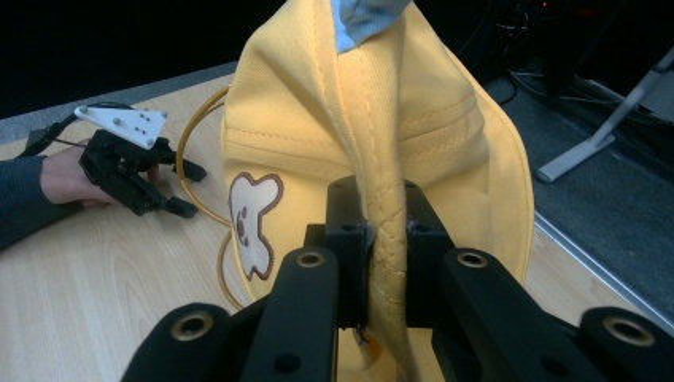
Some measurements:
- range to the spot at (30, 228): 0.40 m
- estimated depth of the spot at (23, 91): 1.18 m
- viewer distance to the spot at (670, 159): 1.46 m
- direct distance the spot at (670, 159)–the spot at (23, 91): 2.51 m
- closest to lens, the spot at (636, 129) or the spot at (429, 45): The spot at (429, 45)
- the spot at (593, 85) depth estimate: 1.77 m
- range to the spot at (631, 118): 1.61 m
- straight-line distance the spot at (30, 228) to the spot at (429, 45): 0.49 m
